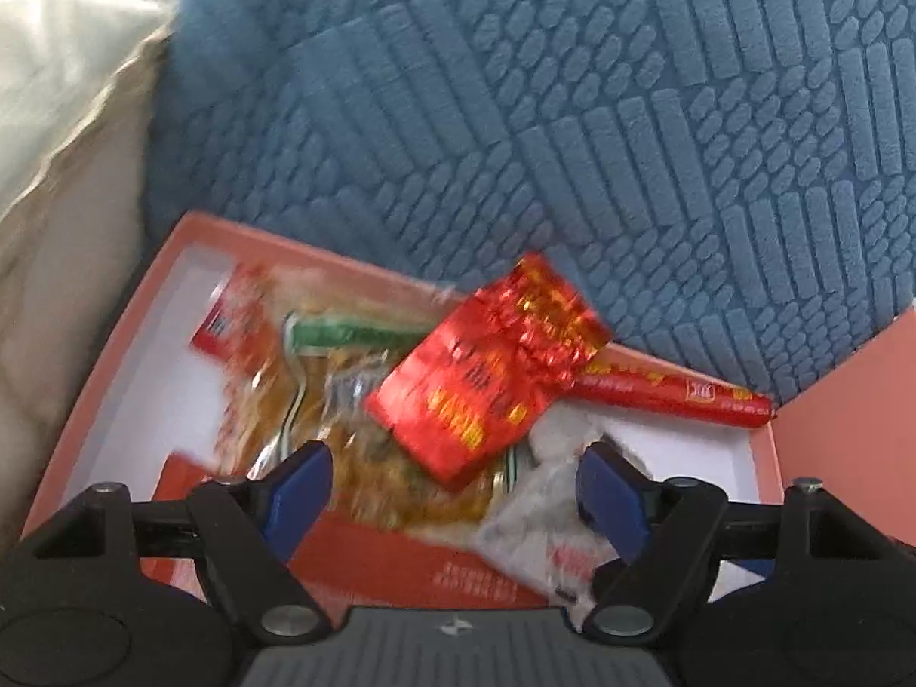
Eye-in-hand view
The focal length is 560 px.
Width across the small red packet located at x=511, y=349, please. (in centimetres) 5.2cm.
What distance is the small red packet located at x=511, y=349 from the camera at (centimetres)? 21.7cm.
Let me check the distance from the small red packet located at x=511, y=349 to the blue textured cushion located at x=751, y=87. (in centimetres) 13.3cm.
